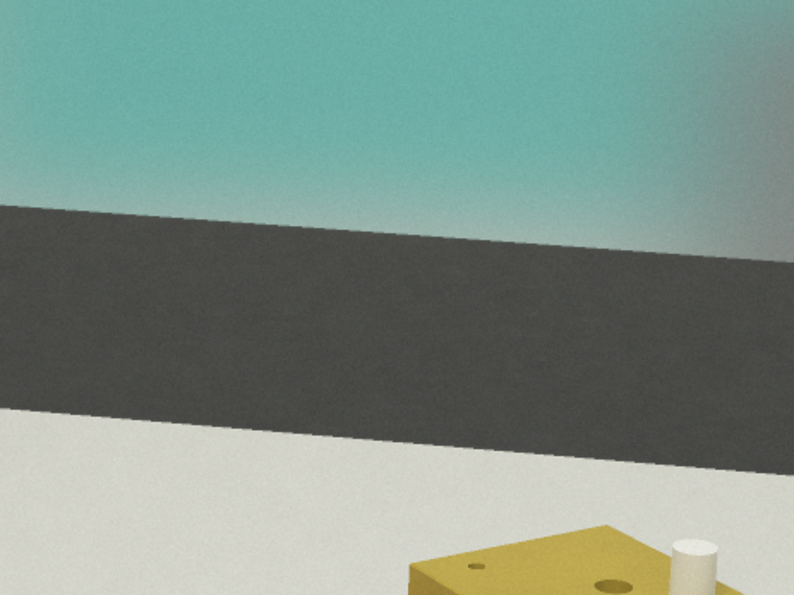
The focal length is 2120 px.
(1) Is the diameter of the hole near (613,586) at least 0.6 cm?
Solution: Yes
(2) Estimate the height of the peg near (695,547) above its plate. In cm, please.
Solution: 1.3
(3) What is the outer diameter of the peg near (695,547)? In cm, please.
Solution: 1.1
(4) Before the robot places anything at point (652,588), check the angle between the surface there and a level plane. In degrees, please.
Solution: 0
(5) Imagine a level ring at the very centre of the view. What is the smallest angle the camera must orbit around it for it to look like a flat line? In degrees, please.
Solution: 14
